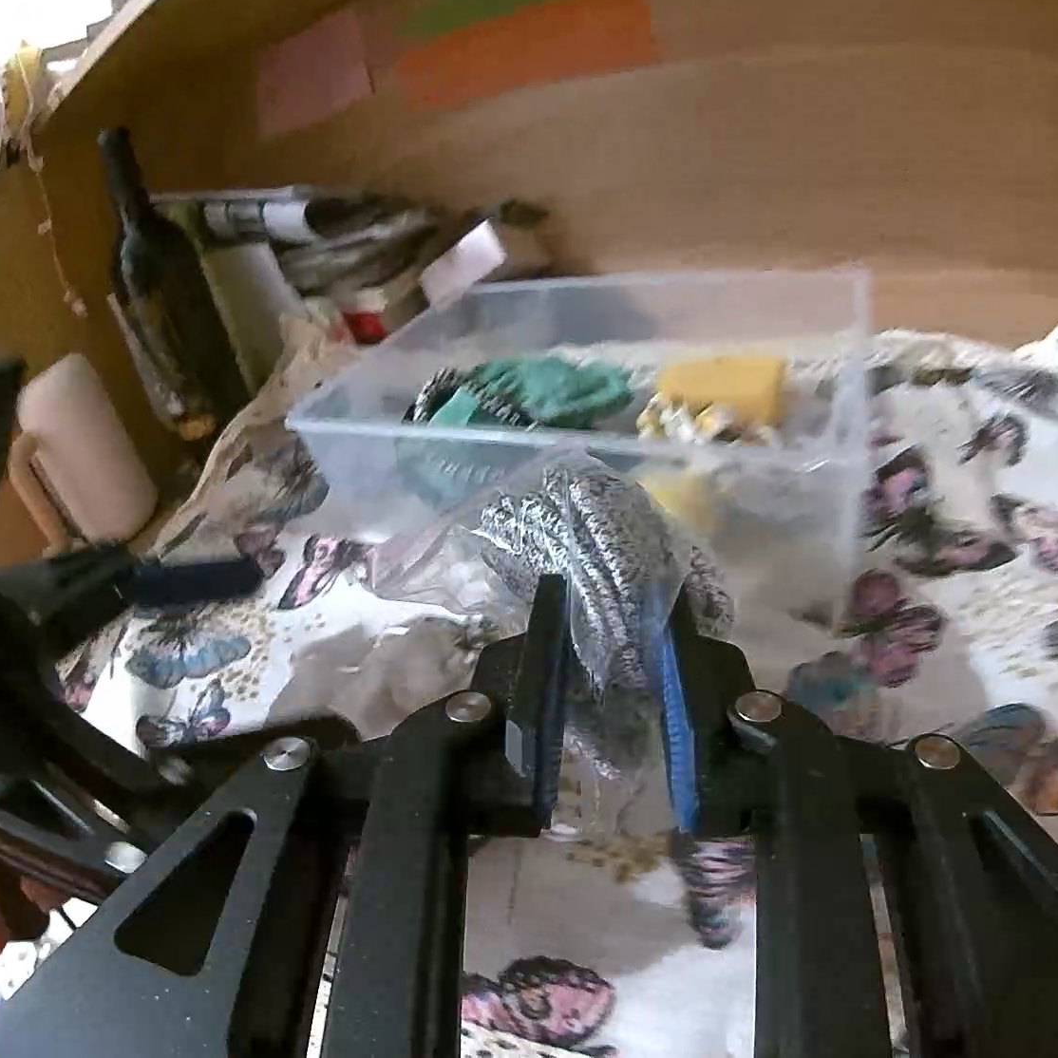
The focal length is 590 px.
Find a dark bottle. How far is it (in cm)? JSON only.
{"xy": [163, 292], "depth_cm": 30.6}
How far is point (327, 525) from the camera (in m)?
0.300
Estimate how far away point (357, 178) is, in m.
0.446
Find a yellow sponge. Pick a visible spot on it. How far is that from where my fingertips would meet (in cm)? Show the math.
Where the fingertips would meet: at (611, 615), depth ≈ 12.9 cm
Yellow sponge: at (744, 383), depth ≈ 27.9 cm
Forward = object depth − fingertip depth = 27.9 − 12.9 = 15.0 cm
Right of the fingertips ≈ 6.6 cm
Down from the fingertips ≈ -7.1 cm
Straight-line distance = √(forward² + right² + down²) = √(15.0² + 6.6² + (-7.1)²) = 17.9 cm
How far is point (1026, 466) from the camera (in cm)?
22.8
